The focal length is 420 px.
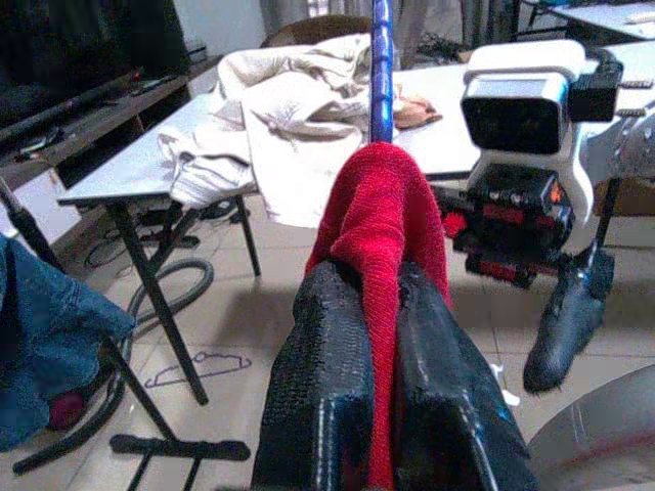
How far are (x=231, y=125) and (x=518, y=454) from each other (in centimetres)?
76.2

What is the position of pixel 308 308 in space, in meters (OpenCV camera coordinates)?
(-0.004, 0.011, 0.071)

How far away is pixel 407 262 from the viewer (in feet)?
0.287

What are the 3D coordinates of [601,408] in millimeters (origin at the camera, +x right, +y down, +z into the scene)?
(280, 171, 435)

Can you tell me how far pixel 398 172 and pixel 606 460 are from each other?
18.79 inches

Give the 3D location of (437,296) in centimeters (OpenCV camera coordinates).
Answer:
(1.9, 0.9, 7.6)

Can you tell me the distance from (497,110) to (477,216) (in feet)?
0.176

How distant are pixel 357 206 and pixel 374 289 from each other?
0.068 feet

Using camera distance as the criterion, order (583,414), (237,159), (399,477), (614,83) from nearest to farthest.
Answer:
1. (399,477)
2. (614,83)
3. (583,414)
4. (237,159)

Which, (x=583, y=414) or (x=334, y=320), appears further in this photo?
(x=583, y=414)

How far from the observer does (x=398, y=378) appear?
2.43 inches

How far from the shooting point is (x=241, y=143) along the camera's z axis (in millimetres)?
702

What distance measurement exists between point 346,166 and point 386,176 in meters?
0.012

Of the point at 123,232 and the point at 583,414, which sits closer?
the point at 583,414

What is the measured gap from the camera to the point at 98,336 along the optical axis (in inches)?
24.92

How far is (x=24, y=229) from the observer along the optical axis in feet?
2.183

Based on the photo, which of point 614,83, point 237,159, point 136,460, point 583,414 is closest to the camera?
point 614,83

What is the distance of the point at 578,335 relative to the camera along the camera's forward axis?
15.7 centimetres

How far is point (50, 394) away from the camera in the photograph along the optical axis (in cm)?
60.8

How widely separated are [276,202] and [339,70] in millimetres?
306

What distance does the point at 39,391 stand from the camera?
594mm

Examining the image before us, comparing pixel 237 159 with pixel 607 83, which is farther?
pixel 237 159

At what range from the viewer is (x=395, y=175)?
8.5cm
